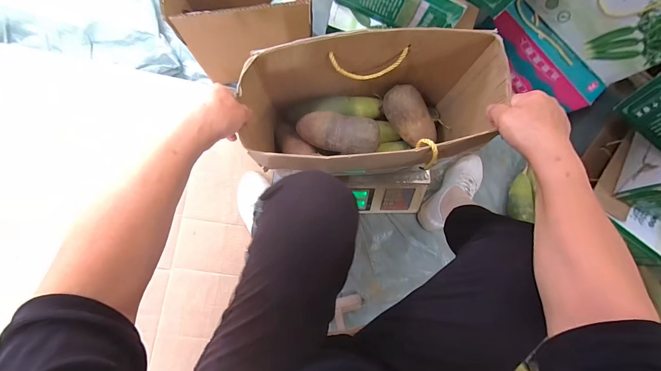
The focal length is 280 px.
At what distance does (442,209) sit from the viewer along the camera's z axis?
67.2cm

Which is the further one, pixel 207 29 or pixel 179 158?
pixel 207 29

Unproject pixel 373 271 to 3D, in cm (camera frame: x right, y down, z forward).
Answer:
(11.3, 22.6, 73.1)

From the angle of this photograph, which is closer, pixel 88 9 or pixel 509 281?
pixel 509 281

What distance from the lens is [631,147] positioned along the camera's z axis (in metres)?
0.723

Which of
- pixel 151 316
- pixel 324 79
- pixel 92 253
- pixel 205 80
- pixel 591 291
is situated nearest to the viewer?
pixel 92 253

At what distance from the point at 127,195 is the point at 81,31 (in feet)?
2.589

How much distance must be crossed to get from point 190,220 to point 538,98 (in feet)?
2.395

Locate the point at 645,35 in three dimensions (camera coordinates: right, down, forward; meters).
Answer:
(0.667, -0.318, 0.594)

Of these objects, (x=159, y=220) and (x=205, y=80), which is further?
(x=205, y=80)

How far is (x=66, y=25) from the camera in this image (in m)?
0.716

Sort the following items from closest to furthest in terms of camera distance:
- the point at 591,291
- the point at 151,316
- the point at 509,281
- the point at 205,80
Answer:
1. the point at 591,291
2. the point at 509,281
3. the point at 151,316
4. the point at 205,80

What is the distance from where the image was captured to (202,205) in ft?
2.332

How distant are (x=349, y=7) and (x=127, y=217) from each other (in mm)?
641

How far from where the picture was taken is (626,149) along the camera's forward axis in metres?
0.729

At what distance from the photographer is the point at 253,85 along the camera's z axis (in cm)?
41.0

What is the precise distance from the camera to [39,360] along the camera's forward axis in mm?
171

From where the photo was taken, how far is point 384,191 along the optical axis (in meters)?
0.694

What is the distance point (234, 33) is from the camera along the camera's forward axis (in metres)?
0.540

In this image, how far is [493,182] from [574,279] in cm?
59.7

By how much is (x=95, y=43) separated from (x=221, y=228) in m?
0.572

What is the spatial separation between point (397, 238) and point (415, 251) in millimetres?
59

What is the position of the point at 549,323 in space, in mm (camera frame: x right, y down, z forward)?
(227, 144, 291)
